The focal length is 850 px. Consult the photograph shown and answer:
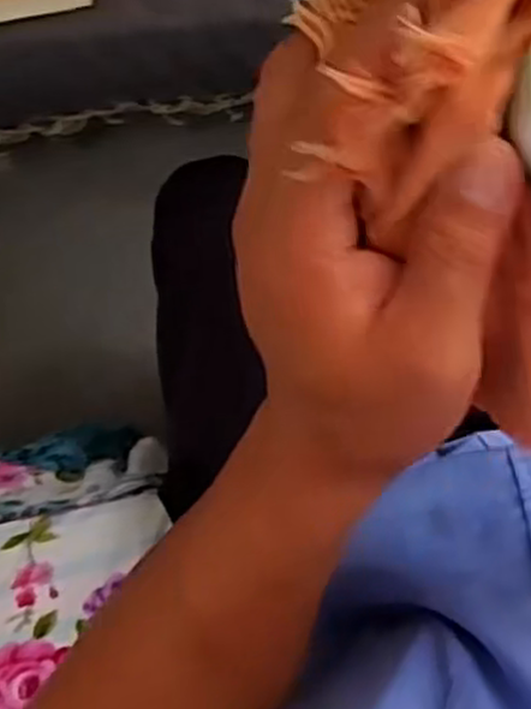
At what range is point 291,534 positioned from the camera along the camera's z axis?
282 millimetres

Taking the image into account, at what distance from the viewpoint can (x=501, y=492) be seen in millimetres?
441

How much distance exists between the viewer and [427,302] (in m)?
0.221

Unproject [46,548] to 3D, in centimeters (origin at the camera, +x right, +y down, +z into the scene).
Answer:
(-15.6, 13.8, 68.4)

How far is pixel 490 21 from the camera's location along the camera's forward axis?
181 millimetres

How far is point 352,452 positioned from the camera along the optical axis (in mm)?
254

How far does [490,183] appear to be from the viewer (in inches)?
8.37

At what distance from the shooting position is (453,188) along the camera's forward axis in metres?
0.215

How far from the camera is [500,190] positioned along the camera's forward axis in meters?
0.214

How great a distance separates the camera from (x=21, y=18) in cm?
66.6

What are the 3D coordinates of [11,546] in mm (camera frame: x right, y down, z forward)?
(-183, 137, 694)
